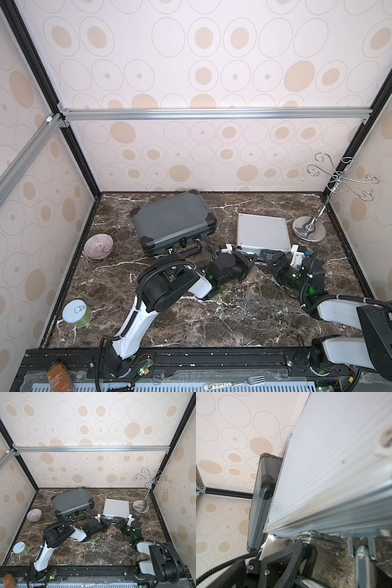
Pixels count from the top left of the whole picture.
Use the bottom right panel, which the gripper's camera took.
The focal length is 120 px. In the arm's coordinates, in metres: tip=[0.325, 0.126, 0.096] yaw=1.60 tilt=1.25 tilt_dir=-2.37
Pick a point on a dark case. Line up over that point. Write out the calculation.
Dark case: pixel (263, 502)
Going straight down, the gripper lands at: (375, 558)
Gap right in the picture ≈ -0.246 m
Gap up in the picture ≈ 0.110 m
Picture right, in the arm's axes = (cos(yaw), sin(yaw)) = (cos(1.60), sin(1.60)) = (-0.029, 1.000)
Picture up, in the arm's axes = (-sin(yaw), cos(yaw)) = (-1.000, -0.029)
Move = gap right × picture right + gap up × picture up = -0.246 × (-0.029, 1.000) + 0.110 × (-1.000, -0.029) = (-0.103, -0.249) m
Target = tip + move = (0.325, 0.126) + (-0.103, -0.249) = (0.222, -0.123) m
Length of the move = √((-0.103)² + (-0.249)²) = 0.269 m
Lined up before moving (within 0.02 m)? 0.269 ≥ 0.02, so no
